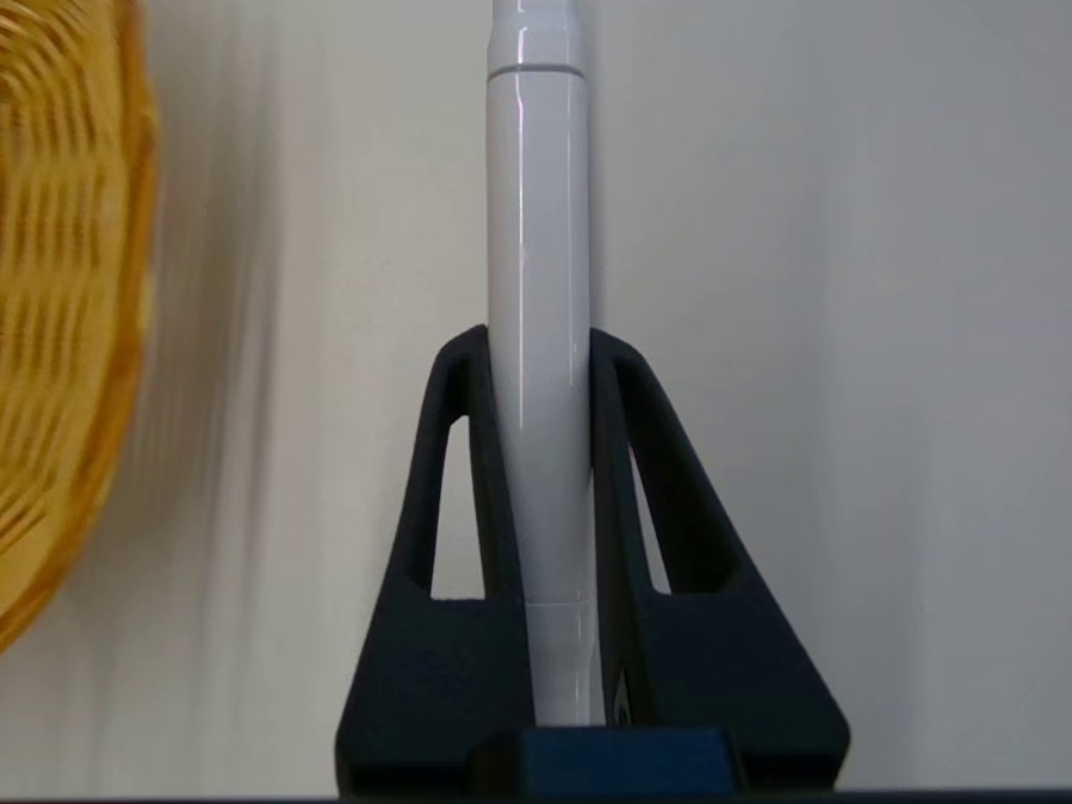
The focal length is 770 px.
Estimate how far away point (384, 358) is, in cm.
16.3
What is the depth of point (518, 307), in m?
0.12
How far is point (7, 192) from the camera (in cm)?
17.4
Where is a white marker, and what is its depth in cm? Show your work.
Position in the image: (539, 309)
Edge pixels: (489, 339), (589, 336)
Size in the image = sqrt((589 - 489)^2 + (339 - 336)^2) = 100 px
Physical size: about 1.6 cm
Depth = focal length * physical size / size in the image = 770 * 1.6 / 100 = 12.3 cm
